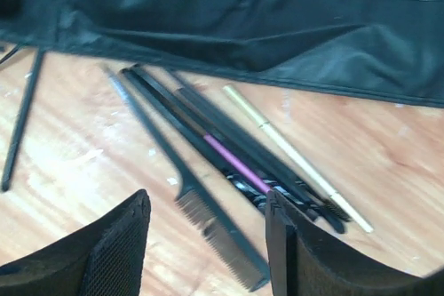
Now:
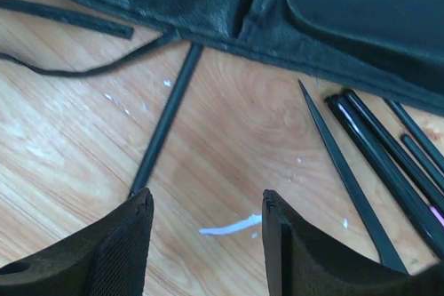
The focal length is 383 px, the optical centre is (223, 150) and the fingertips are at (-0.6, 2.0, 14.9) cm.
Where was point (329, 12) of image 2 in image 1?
[112, 20]
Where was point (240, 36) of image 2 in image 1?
[60, 42]
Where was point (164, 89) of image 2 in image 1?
[26, 79]
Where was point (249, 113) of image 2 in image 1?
[79, 87]
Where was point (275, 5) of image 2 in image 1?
[76, 21]
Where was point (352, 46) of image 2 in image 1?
[131, 37]
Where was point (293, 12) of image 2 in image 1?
[90, 23]
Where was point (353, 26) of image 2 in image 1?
[127, 25]
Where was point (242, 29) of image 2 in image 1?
[61, 38]
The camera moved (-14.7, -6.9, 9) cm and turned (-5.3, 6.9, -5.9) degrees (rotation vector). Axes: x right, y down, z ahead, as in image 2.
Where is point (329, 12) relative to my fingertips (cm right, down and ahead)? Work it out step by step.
In image 1: (112, 20)
Lens distortion: small
Without the rotation = (112, 20) rotated by (5.3, -6.9, 5.9) degrees = (72, -42)
Disparity in x = 72 - 329 = -257 px
Pixels from centre = 72 - 223 = -151 px
Depth = (focal length * move right - pixels from centre * move ahead) / disparity = (383 * (-14.7) - (-151) * 9) / (-257) = (-5630.1 - (-1359)) / (-257) = -4271.1 / (-257) = 16.6 cm
Right of the camera = (x - centre x) * depth / focal length = (329 - 223) * 16.6 / 383 = 4.6 cm
Down from the camera = (y - centre y) * depth / focal length = (12 - 150) * 16.6 / 383 = -6.0 cm
Offset = (right, down, depth) - fingertips = (4.6, -6.0, 16.6) - (-0.6, 2.0, 14.9) = (5.2, -8.0, 1.7) cm
Between the fingers? no
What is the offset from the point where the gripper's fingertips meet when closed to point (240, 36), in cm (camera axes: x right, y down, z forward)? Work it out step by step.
In image 1: (60, 42)
Lens distortion: small
Without the rotation = (60, 42) rotated by (5.3, -6.9, 5.9) degrees = (11, -26)
Disparity in x = 11 - 240 = -229 px
Pixels from centre = 11 - 223 = -212 px
Depth = (focal length * move right - pixels from centre * move ahead) / disparity = (383 * (-14.7) - (-212) * 9) / (-229) = (-5630.1 - (-1908)) / (-229) = -3722.1 / (-229) = 16.3 cm
Right of the camera = (x - centre x) * depth / focal length = (240 - 223) * 16.3 / 383 = 0.7 cm
Down from the camera = (y - centre y) * depth / focal length = (36 - 150) * 16.3 / 383 = -4.9 cm
Offset = (right, down, depth) - fingertips = (0.7, -4.9, 16.3) - (-0.6, 2.0, 14.9) = (1.3, -6.9, 1.4) cm
Between the fingers? no
